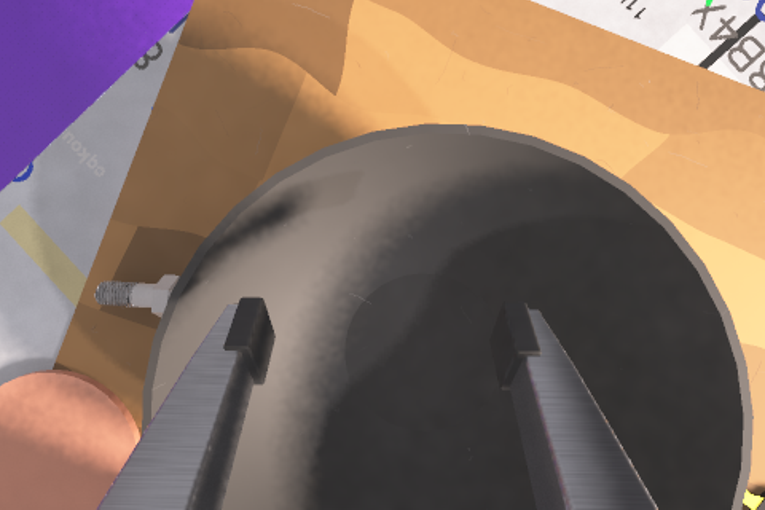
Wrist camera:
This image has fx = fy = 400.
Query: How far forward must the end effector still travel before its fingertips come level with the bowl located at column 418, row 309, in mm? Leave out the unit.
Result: 51
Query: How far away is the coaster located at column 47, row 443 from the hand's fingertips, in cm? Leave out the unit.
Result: 21.1
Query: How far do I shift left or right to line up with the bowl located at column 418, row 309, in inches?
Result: 0.7 to the right
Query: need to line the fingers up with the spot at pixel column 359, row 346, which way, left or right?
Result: left
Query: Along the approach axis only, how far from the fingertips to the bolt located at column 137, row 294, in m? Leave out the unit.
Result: 0.050
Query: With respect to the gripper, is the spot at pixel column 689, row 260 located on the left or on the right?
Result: right
